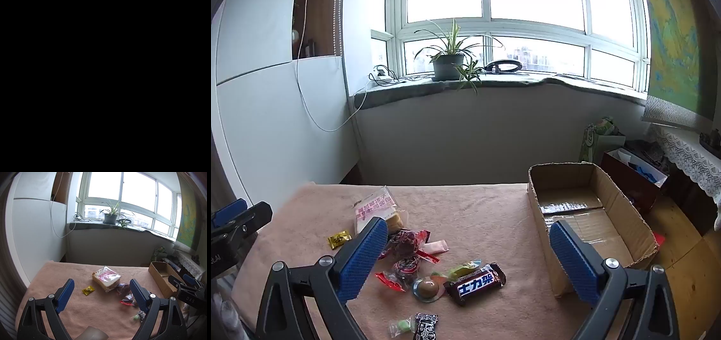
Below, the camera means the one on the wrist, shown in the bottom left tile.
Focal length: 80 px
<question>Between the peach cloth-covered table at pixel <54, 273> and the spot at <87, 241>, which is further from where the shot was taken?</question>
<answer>spot at <87, 241></answer>
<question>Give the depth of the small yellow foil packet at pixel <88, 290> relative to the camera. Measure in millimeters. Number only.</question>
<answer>292</answer>
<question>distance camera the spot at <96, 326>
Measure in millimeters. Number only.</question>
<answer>176</answer>
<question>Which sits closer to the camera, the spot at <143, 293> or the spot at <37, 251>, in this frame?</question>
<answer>spot at <143, 293></answer>
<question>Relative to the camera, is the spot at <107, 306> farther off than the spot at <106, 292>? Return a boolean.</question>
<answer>False</answer>
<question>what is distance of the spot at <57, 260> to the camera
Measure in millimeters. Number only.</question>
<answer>610</answer>
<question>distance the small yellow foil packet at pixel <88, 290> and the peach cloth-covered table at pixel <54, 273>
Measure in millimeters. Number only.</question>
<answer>211</answer>
